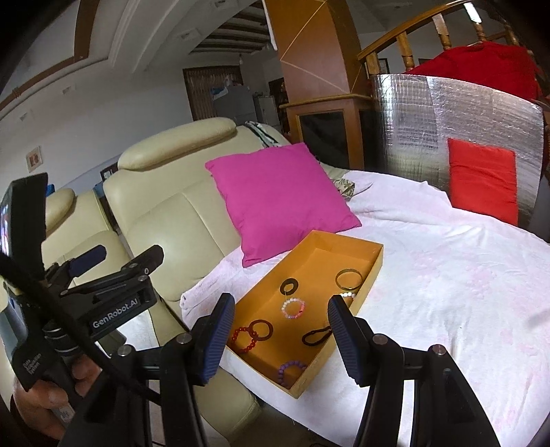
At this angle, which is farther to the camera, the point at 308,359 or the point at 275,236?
the point at 275,236

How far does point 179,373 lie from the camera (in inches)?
2.32

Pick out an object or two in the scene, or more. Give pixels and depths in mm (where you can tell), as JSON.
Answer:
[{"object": "gold bangle", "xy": [348, 279]}, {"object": "white blanket", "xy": [447, 292], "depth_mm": 346}, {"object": "orange tray", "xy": [375, 265], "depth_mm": 396}, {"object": "black flat ring", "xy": [289, 285]}, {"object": "dark wooden ring", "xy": [260, 329]}, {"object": "magenta cushion", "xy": [278, 199], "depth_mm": 591}]

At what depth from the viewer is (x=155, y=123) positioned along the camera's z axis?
3.038 meters

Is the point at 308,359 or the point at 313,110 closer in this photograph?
the point at 308,359

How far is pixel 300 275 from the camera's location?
0.506 meters

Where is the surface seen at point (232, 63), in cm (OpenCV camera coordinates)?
(-112.5, -442.4, 372.1)

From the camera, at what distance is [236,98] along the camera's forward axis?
358.8 centimetres

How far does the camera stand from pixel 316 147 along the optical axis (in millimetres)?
1075

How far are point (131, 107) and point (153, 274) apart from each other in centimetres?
400.2

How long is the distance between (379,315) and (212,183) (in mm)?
628

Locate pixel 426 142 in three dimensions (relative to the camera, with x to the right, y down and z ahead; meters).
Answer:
(0.771, -0.520, 0.805)

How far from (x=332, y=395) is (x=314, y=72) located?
122.2cm

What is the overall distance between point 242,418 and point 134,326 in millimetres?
369

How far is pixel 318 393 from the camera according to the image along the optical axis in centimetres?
27.5

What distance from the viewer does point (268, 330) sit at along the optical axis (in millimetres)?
392

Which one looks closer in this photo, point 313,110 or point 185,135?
point 185,135

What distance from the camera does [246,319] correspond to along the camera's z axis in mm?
425
